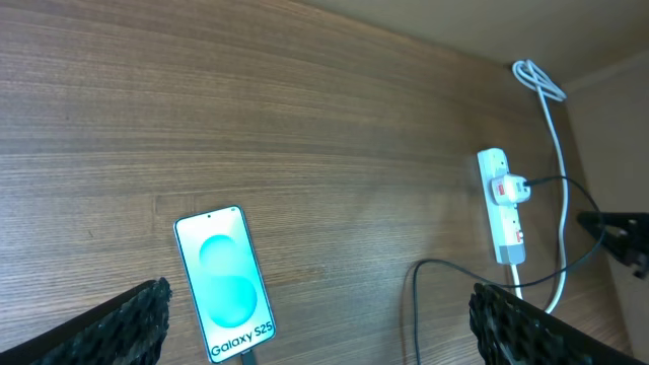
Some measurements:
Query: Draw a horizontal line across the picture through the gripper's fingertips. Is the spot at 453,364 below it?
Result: yes
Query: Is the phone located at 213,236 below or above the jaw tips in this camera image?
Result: above
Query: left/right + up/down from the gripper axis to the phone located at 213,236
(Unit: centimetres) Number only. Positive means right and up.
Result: -11.4, -12.5
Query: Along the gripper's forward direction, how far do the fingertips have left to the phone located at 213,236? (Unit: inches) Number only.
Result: 8.1
